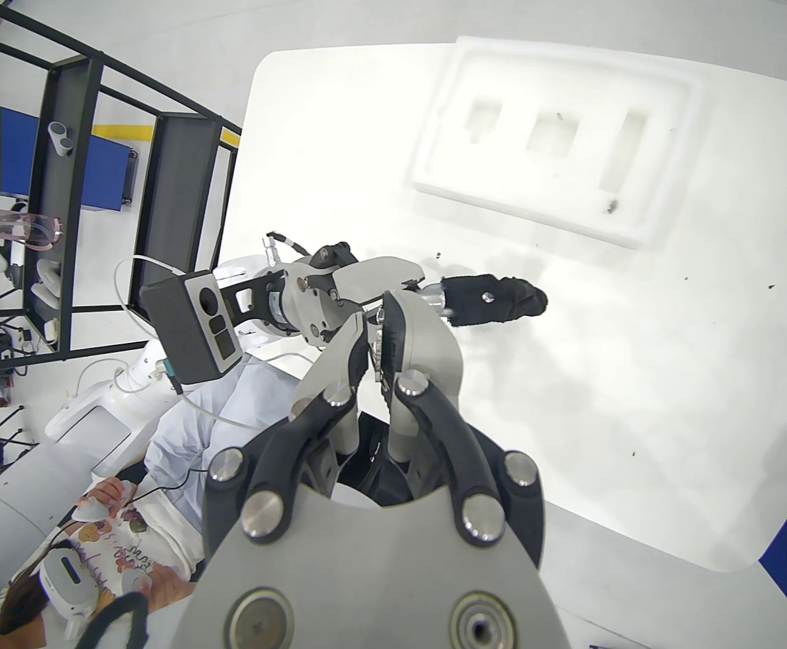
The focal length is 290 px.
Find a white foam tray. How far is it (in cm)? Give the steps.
Location: (572, 138)
Edges: (534, 220), (581, 47)
Apparent span = √((581 − 534)² + (220 − 47)²) = 179 px
True span ≈ 21.8 cm
Depth = focal length × true span ÷ apparent span = 290 × 21.8 ÷ 179 = 35.3 cm
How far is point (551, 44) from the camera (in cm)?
33.8
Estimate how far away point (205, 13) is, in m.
1.664
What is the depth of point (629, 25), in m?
0.796
